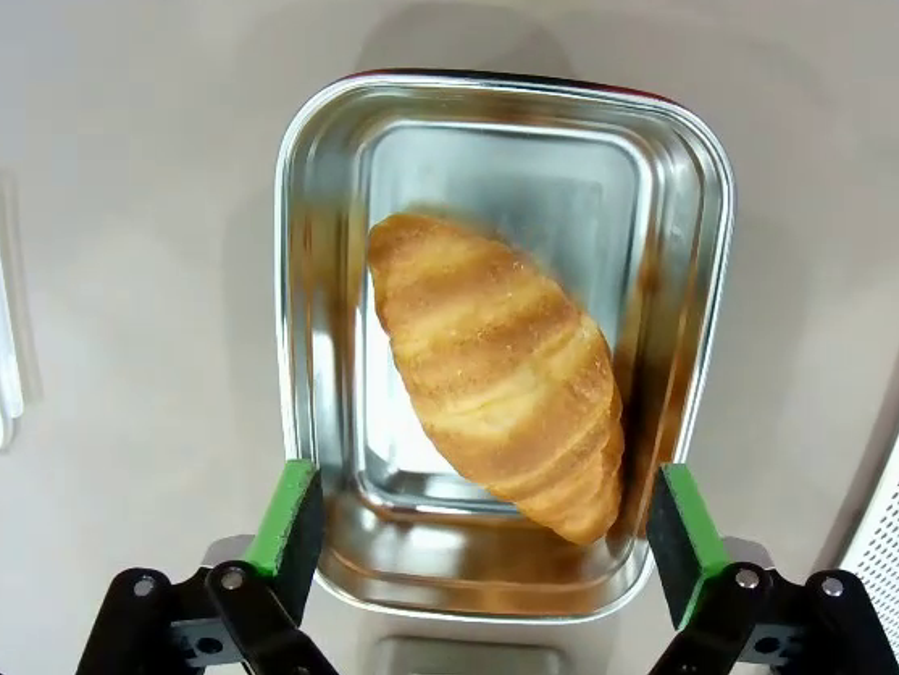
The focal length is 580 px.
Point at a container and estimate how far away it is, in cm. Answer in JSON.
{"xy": [604, 180], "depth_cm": 19.9}
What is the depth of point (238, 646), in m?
0.072
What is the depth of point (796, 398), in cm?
23.0
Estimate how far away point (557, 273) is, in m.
0.212
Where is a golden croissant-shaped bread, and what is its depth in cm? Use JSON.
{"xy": [502, 362], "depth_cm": 17.6}
